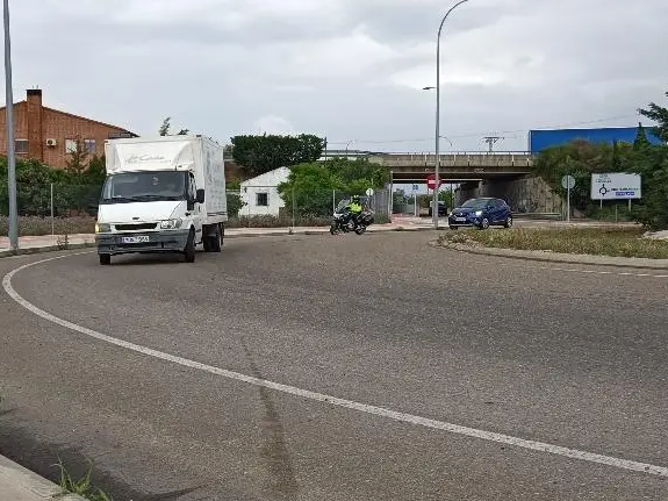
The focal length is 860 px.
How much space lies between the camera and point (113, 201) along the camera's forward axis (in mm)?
18196

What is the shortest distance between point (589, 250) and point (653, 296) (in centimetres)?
677

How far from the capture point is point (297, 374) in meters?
6.74

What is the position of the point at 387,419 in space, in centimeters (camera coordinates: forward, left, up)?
(542, -33, -105)

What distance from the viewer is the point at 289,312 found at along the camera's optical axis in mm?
10280

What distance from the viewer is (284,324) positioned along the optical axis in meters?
9.31

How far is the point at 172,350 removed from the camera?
7.81 meters

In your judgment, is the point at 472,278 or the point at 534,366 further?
the point at 472,278

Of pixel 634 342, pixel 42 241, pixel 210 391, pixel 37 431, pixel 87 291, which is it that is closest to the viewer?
pixel 37 431

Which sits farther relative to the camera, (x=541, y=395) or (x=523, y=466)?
(x=541, y=395)

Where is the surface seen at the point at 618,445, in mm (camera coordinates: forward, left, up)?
(4814, -1556, -1070)

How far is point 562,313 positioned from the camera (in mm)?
9824

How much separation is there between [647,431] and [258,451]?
2.25m

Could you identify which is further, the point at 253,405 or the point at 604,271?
the point at 604,271

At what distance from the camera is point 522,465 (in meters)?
4.49

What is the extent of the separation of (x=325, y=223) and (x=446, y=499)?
140 ft

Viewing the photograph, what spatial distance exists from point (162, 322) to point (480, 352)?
373cm

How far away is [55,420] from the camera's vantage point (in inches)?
218

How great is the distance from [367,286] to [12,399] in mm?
7454

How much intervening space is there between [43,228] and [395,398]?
107 ft

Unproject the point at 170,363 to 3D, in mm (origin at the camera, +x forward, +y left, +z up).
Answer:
(7212, 1383, -951)

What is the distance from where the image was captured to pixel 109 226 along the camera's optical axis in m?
17.5

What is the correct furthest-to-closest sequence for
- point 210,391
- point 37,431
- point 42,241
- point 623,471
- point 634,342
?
1. point 42,241
2. point 634,342
3. point 210,391
4. point 37,431
5. point 623,471
